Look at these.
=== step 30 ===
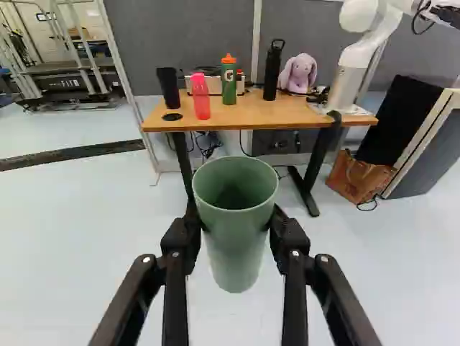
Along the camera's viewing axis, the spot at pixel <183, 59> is 108.0 cm out.
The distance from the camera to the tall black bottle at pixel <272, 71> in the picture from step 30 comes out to 87.9 cm.
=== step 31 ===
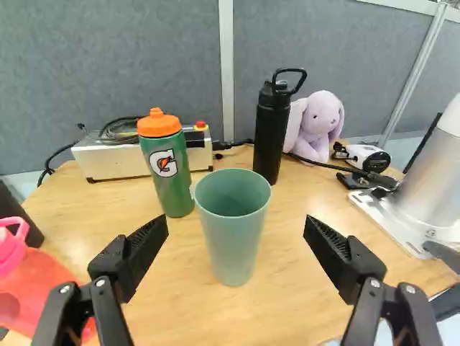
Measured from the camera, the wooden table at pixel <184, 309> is 23.8 cm away.
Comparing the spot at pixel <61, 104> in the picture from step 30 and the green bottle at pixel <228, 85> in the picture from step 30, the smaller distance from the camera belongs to the green bottle at pixel <228, 85> in the picture from step 30.
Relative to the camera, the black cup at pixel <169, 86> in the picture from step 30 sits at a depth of 77.9 cm.
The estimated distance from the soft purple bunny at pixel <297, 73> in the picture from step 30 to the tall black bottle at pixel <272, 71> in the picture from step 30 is 19.7 cm.
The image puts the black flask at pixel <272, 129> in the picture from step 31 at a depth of 37.3 cm.
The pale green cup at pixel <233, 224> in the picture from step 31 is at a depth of 16.7 cm.
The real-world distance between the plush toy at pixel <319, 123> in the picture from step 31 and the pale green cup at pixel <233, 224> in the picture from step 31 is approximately 44.6 cm.
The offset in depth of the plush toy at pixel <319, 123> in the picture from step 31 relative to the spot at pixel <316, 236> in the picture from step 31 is 33.0 cm.
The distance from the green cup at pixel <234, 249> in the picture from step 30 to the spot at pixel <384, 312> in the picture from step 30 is 113.2 cm.
